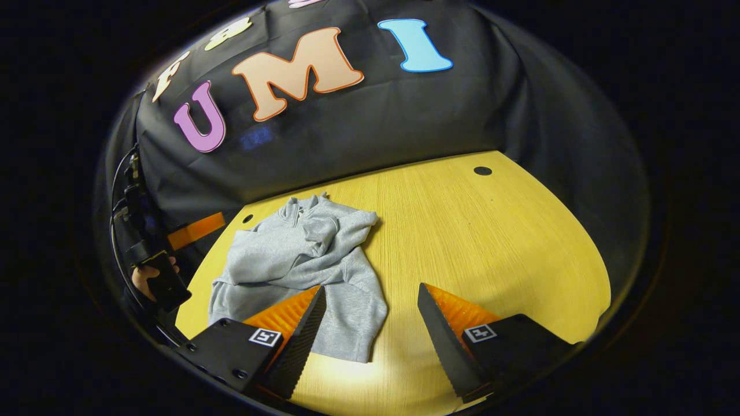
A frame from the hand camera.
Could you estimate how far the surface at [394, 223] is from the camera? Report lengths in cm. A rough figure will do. 40
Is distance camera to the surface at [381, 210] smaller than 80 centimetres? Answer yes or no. yes
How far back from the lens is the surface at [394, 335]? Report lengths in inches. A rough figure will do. 8
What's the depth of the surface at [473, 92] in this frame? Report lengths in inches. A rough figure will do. 16
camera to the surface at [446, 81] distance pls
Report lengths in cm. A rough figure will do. 39
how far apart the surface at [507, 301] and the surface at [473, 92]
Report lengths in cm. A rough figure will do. 63
